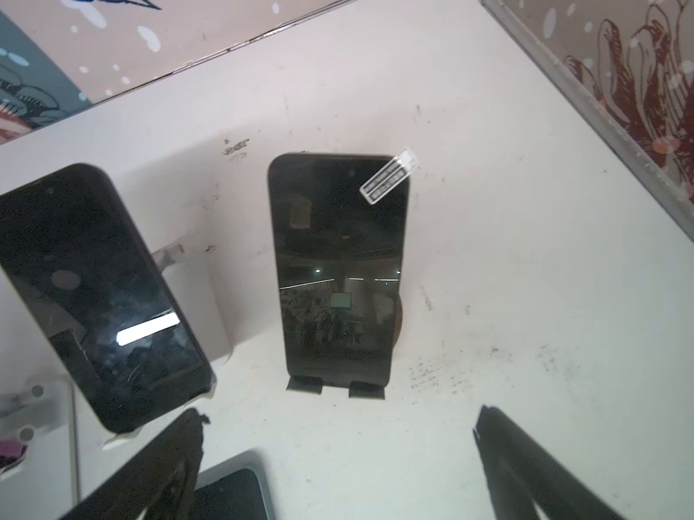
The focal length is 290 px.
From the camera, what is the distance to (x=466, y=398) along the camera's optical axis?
22.2cm

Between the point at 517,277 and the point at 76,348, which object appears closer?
the point at 76,348

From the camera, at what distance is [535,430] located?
0.21 m

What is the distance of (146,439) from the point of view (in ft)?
0.76

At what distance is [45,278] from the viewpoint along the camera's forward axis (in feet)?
0.54

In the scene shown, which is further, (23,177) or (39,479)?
(23,177)

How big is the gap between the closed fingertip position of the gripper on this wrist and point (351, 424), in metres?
0.14

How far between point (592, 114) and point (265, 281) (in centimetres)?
40.8

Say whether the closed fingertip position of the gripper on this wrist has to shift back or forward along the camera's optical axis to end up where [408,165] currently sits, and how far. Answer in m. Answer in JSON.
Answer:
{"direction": "forward", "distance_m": 0.041}

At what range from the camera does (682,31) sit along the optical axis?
25.7 cm

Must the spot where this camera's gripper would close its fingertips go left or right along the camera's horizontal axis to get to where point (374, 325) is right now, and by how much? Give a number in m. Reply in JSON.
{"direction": "right", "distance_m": 0.019}

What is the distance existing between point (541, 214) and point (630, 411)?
15.0cm

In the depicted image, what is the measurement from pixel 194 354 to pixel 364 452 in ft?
0.45

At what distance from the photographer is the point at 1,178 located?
336 millimetres

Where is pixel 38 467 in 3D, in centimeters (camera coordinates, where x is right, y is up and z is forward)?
(-24.0, -15.1, 22.6)

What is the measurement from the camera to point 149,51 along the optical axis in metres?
0.37

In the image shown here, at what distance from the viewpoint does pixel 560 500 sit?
0.06 metres

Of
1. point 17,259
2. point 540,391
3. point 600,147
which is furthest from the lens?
point 600,147

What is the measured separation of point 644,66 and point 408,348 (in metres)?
0.35

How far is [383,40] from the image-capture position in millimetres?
351

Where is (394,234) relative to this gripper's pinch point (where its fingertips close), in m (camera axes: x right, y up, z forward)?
(0.027, 0.061, 0.056)

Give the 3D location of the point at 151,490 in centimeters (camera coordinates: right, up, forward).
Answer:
(-4.7, -5.2, 7.0)

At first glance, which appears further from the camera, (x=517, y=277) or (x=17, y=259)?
(x=517, y=277)

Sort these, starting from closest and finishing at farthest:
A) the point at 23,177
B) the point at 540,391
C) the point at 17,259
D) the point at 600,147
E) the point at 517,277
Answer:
the point at 17,259
the point at 540,391
the point at 517,277
the point at 600,147
the point at 23,177

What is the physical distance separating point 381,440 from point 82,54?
0.52m

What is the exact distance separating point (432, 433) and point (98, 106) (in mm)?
500

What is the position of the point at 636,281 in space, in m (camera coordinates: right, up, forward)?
(0.233, -0.016, 0.238)
